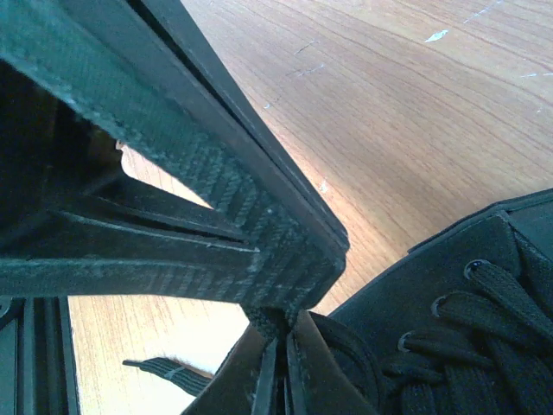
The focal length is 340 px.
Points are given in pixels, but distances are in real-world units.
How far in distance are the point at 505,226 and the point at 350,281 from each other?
2.96 inches

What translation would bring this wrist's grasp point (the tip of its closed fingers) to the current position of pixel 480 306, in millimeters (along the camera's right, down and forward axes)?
(61, -4, 6)

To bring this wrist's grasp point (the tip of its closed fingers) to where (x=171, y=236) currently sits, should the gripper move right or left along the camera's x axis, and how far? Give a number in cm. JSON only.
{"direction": "left", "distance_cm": 2.2}

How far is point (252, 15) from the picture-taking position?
32.5 cm

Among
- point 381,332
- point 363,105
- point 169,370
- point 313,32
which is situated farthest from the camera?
point 313,32

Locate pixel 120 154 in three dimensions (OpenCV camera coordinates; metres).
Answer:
(-0.042, -0.014, 0.091)

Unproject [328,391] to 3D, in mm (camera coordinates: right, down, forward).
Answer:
(8, 30, 55)

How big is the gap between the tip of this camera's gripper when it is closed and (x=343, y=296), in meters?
0.08

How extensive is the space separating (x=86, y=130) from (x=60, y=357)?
0.811 feet

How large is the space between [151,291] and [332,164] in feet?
0.52

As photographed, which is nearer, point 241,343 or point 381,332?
point 241,343

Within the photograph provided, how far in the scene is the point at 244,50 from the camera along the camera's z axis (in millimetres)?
305

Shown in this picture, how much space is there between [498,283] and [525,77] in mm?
132

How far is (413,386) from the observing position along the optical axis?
94 millimetres

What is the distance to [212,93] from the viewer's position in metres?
0.06

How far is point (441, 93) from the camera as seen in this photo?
193 millimetres

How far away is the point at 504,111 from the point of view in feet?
0.56

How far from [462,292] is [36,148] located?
11.9cm

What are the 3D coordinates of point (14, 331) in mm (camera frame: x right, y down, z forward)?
(-217, 103, 277)

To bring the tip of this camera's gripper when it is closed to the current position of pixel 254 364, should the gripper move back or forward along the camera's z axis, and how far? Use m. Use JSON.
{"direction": "back", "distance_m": 0.029}

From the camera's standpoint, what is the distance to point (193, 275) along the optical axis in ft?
0.21

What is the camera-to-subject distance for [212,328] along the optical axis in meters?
0.19

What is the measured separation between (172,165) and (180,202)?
35 millimetres

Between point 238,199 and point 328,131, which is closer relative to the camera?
point 238,199

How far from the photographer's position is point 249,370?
0.210ft

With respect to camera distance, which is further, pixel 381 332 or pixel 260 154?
pixel 381 332

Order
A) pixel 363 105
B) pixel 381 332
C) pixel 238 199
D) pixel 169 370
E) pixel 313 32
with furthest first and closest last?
pixel 313 32, pixel 363 105, pixel 169 370, pixel 381 332, pixel 238 199
